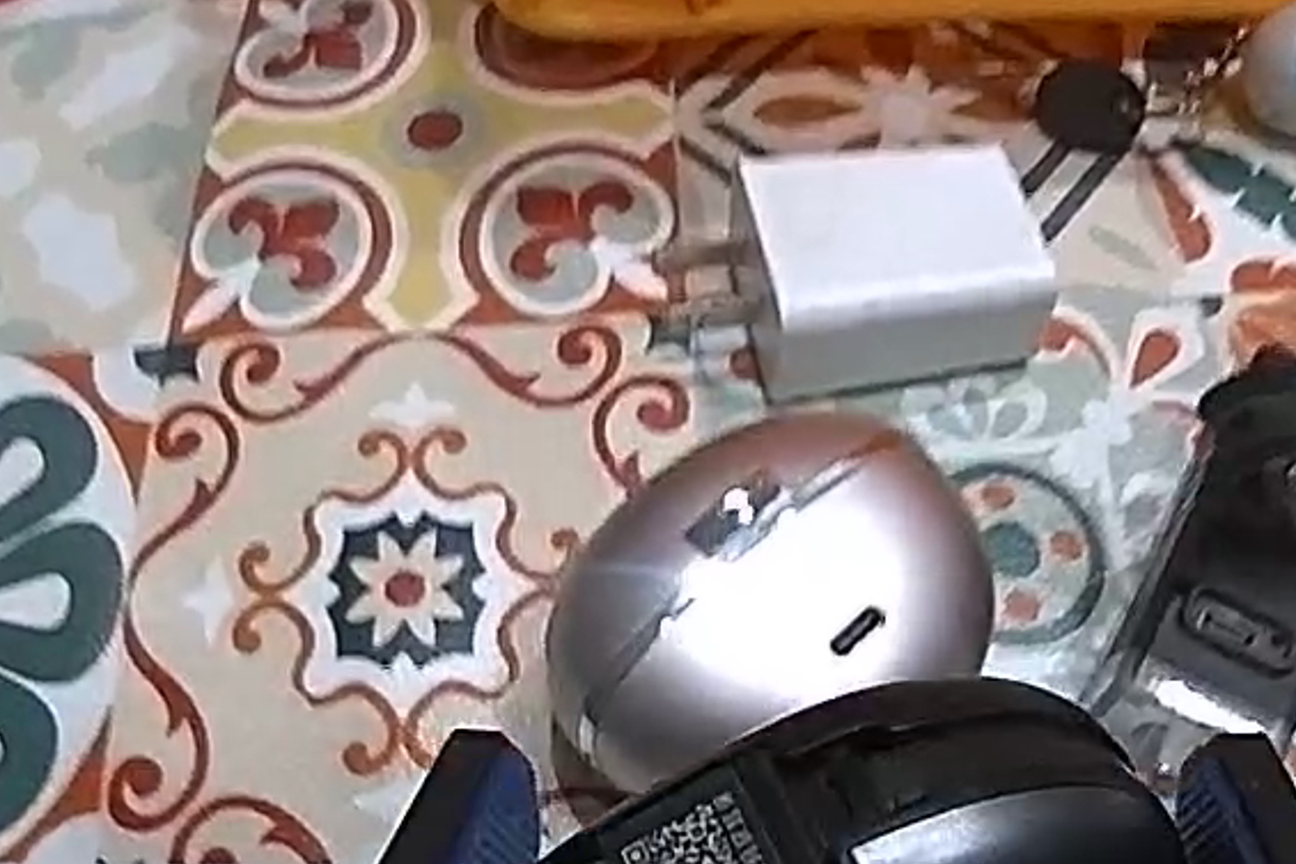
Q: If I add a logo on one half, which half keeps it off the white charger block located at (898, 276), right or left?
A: Left
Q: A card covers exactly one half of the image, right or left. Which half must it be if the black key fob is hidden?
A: Right
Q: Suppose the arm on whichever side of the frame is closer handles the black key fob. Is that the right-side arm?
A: Yes
